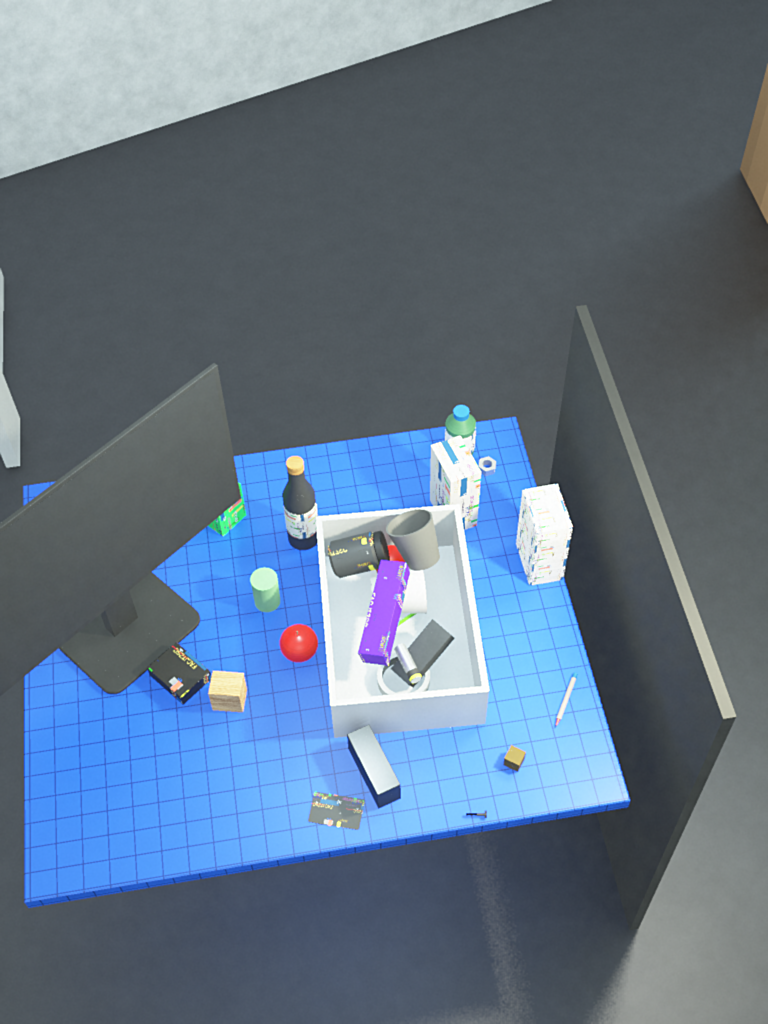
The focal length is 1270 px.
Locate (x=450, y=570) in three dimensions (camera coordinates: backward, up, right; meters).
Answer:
(-2.364, -0.109, 0.123)

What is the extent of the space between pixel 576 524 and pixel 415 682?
613 millimetres

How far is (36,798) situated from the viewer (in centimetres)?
211.7

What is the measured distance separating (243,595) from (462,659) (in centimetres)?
42.1

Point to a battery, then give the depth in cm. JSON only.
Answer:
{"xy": [407, 663], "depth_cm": 217.8}

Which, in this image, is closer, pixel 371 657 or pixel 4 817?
pixel 371 657

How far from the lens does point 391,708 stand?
6.901ft

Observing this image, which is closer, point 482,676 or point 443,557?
point 482,676

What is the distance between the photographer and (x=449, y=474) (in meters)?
2.286

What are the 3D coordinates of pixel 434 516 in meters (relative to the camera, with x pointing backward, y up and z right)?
(-2.314, -0.008, 0.092)

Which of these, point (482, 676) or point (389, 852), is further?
point (389, 852)

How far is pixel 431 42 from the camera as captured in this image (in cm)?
449.3

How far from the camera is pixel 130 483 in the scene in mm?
2036

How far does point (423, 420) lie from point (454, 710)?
58.00 inches

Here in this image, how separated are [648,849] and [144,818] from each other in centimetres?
96.0

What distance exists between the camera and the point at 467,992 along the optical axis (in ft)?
8.526

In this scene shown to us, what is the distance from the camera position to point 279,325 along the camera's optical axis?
3.702 metres

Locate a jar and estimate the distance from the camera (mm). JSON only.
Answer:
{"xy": [358, 553], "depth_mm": 2250}

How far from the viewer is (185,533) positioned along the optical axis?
2.248 meters
